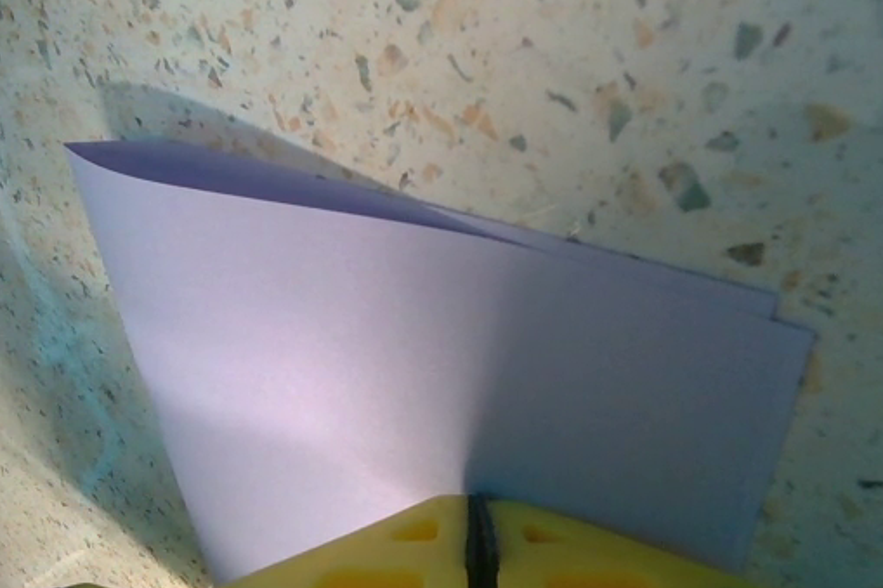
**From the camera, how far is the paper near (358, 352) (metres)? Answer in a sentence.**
The paper near (358, 352) sits 0.088 meters from the camera.

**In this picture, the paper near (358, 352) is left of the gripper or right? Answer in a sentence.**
For alignment with the paper near (358, 352), the direction of travel is left.

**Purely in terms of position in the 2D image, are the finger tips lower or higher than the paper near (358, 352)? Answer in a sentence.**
In the 2D image, the finger tips appear lower than the paper near (358, 352).

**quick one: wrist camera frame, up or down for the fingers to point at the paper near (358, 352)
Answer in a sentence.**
For the fingers to point right at the paper near (358, 352), the wrist-cam view says move up.

